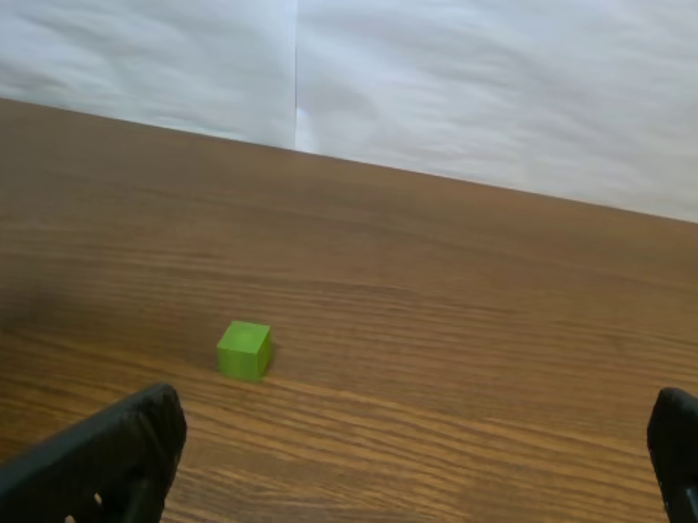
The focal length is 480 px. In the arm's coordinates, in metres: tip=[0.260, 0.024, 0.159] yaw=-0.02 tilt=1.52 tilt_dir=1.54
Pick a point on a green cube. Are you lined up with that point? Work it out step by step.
Green cube: pixel (243, 350)
Going straight down, the gripper lands: below the picture
Offset right in the picture ≈ -0.093 m
Offset up in the picture ≈ 0.160 m
Picture right, in the arm's axes = (cos(yaw), sin(yaw)) = (cos(-0.02), sin(-0.02)) = (1.000, -0.020)
Picture up, in the arm's axes = (-sin(yaw), cos(yaw)) = (0.020, 1.000)
Move = offset right × picture right + offset up × picture up = -0.093 × (1.000, -0.020) + 0.160 × (0.020, 1.000) = (-0.090, 0.162) m
Goal = tip + move = (0.260, 0.024) + (-0.090, 0.162) = (0.170, 0.186) m
Distance to move = √((-0.090)² + 0.162²) = 0.185 m
Lined up (within 0.02 m)? 0.185 ≥ 0.02, so no
